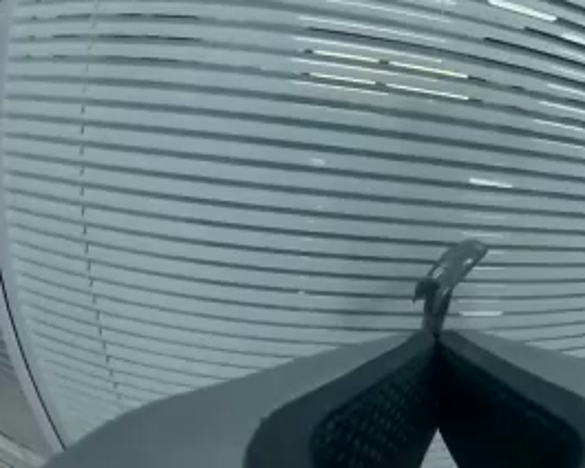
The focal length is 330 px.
Of point (411, 157) and point (160, 341), nearest the camera position is point (411, 157).
From the viewpoint of this photo, point (296, 113) is 31.3 cm away.
The 3D distance between point (259, 215) and point (413, 155) comes to 16.5 cm.
The z-distance from the camera to point (513, 107) is 26.5 cm.
Seen from the camera, point (413, 155) lies at a depth of 30.3 cm.
The estimated distance from point (296, 113) to point (568, 279) is 37.1 cm.
